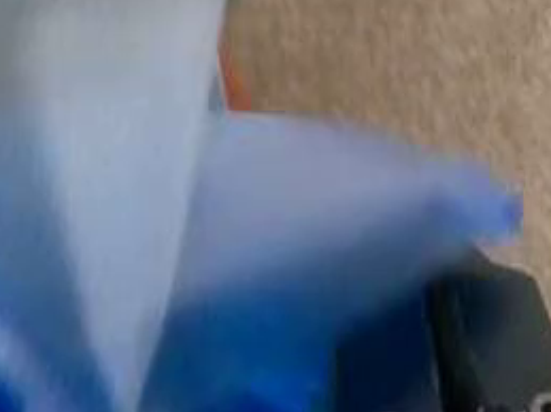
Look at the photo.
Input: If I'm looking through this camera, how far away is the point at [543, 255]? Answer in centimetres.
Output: 32.6 centimetres
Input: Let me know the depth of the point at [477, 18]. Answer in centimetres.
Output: 38.6 centimetres
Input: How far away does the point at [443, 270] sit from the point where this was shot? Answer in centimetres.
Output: 11.9 centimetres
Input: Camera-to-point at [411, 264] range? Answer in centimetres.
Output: 12.0 centimetres
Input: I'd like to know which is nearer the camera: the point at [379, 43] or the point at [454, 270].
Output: the point at [454, 270]
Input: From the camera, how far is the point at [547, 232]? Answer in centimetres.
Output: 32.9 centimetres
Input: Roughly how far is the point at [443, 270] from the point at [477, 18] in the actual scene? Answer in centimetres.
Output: 29.3 centimetres
